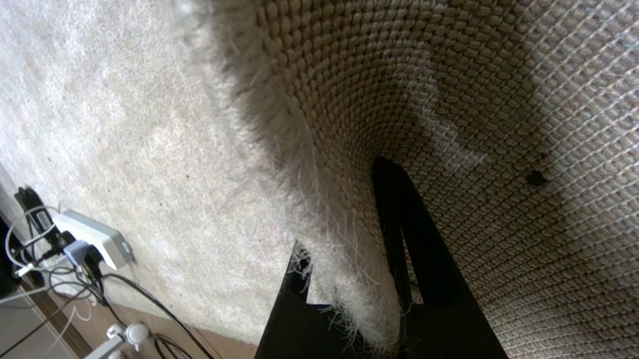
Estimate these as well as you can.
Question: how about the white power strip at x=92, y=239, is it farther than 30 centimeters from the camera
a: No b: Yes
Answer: b

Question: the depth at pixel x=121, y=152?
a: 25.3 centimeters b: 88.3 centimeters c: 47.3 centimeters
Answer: c

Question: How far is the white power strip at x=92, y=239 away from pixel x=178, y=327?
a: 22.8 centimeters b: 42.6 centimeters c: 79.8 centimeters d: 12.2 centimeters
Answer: a

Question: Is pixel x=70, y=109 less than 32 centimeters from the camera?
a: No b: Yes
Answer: a

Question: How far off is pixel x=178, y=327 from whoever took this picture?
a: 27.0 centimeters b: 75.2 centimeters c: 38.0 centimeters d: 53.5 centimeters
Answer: b

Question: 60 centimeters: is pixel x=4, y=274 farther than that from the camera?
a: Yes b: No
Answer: a

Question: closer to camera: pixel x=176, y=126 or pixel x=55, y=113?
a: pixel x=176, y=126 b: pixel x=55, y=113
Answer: a

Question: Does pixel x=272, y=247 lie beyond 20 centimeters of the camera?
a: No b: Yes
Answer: b

